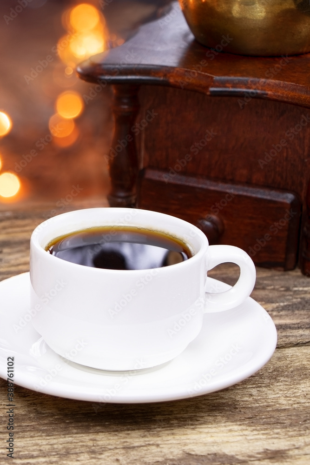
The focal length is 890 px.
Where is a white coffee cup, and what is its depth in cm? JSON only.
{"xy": [127, 295], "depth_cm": 37.4}
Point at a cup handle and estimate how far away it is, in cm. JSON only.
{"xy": [240, 284], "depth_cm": 41.3}
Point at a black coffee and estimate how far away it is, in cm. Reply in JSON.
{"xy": [119, 248], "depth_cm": 41.2}
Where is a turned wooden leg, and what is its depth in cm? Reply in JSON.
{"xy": [123, 147], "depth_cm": 56.1}
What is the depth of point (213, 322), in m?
0.428
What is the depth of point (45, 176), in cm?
80.6
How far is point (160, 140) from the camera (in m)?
0.562
